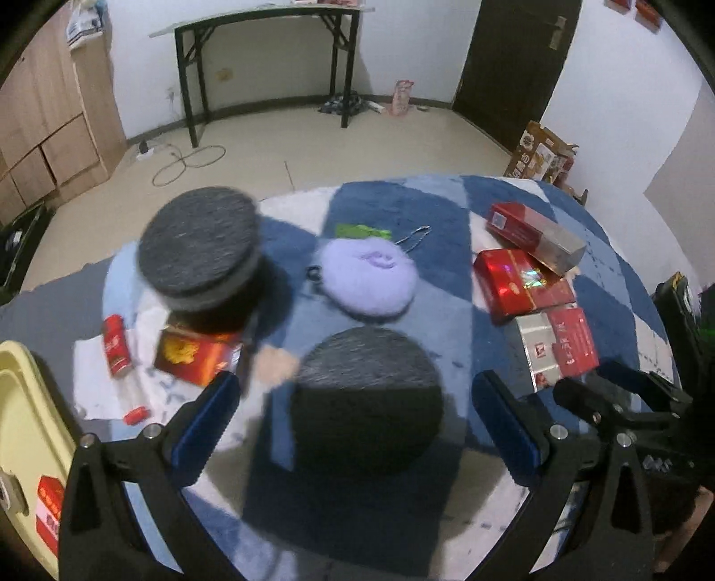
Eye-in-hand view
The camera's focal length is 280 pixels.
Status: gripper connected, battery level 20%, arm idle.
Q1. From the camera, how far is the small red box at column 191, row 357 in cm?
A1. 13.0 centimetres

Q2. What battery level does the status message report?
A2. 20%

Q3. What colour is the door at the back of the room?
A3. Dark brown

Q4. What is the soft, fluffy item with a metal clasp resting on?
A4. It is resting on the table covered with a checked cloth.

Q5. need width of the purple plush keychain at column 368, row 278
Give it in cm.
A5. 6.4 centimetres

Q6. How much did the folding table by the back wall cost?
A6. Can't tell from the photo

